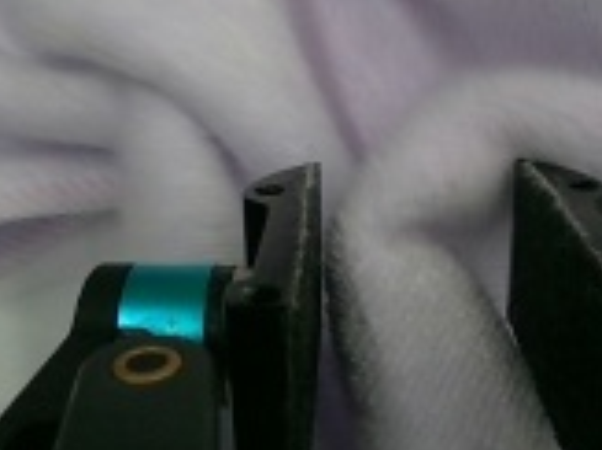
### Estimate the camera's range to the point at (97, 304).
0.08 meters

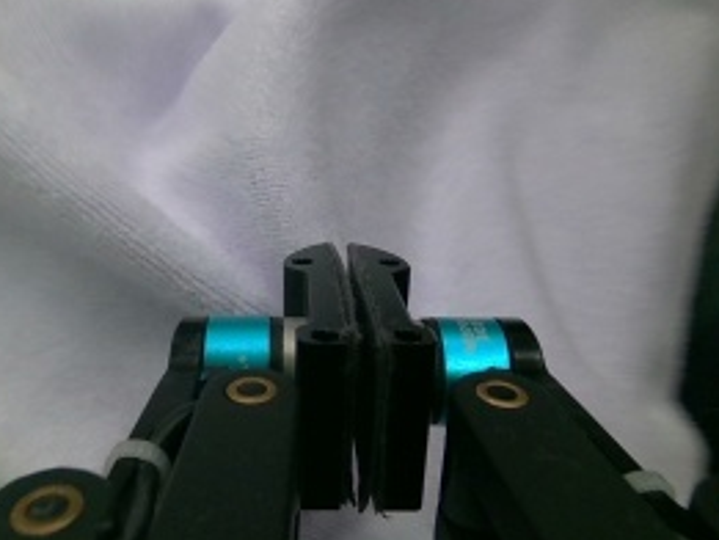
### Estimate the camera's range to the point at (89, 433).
0.11 meters

